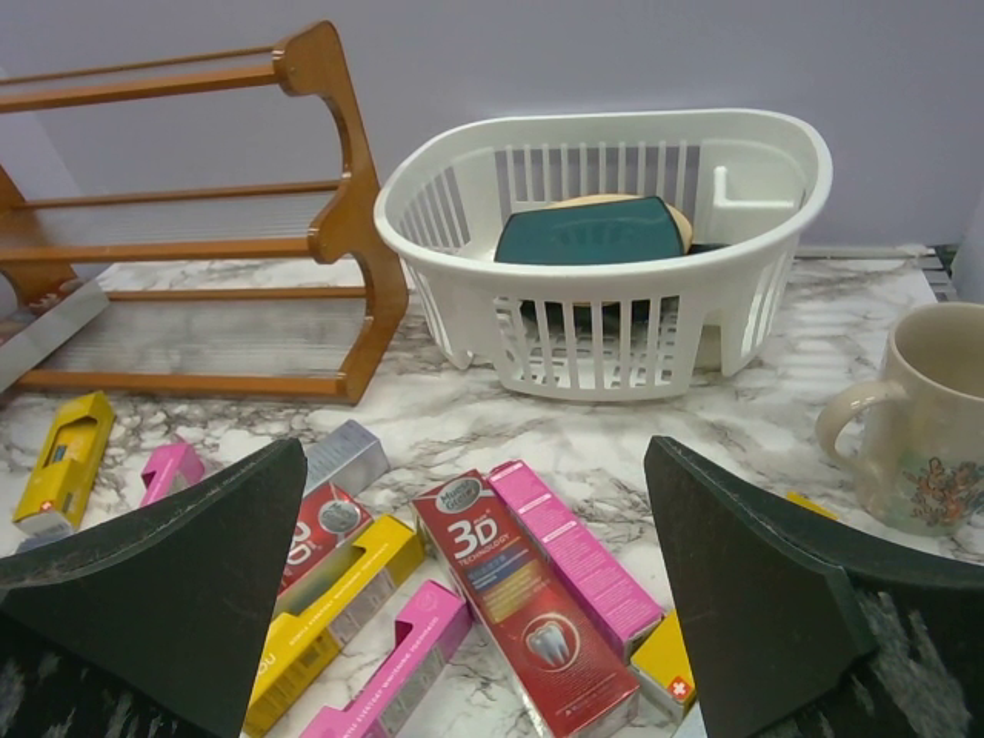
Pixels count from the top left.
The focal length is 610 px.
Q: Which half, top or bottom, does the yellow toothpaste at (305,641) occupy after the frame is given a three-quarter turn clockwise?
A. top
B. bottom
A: B
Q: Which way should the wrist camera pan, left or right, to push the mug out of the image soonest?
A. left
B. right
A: A
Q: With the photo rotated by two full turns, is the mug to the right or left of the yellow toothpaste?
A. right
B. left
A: A
